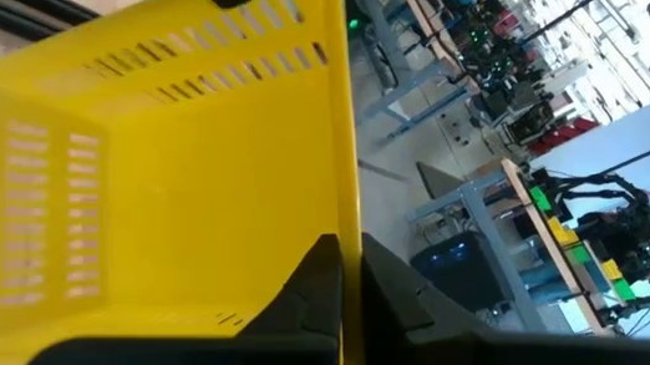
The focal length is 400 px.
(1) Please report the distance between the lens and the yellow basket at column 160, row 167. (Unit: cm) Reply in plain English.
Solution: Estimated at 21.3 centimeters.
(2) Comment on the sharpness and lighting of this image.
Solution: The image is brightly lit but rather soft, with the background details somewhat blurry.
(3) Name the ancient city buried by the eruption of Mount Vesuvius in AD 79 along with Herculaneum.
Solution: Pompeii
(4) Which is at less depth: pixel column 285, row 290 or pixel column 49, row 84? Reply in plain English.
Solution: Looks like pixel column 285, row 290.
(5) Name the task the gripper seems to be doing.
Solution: Gripping or moving a basket by its rim
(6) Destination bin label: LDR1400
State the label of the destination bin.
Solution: LDR1400
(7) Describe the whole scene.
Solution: A black gripper is at the rim of a yellow plastic basket with slotted sides, which fills the left part of the view. Behind it, the room appears tilted, with workbenches on grey legs, dark equipment and cables. Some green and yellow items sit along the edge of a bench on the right.
